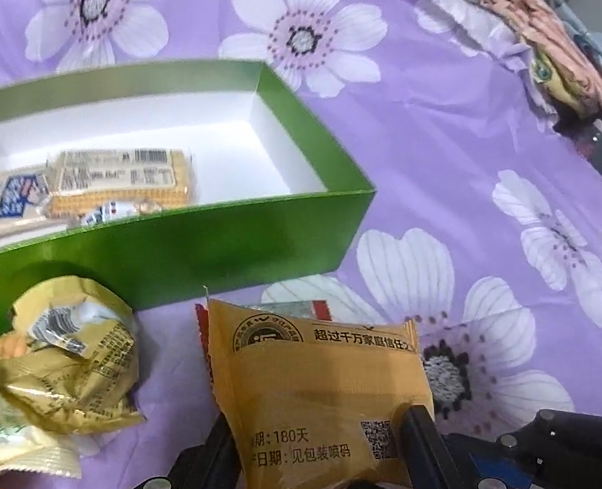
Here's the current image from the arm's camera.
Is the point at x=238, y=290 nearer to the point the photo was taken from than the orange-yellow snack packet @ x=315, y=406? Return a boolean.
False
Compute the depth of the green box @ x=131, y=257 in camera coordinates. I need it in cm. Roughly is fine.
17
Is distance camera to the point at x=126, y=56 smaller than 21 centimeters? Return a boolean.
False
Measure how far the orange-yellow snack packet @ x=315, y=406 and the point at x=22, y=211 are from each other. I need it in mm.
238
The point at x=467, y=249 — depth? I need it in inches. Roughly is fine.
13
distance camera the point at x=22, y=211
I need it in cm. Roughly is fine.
21
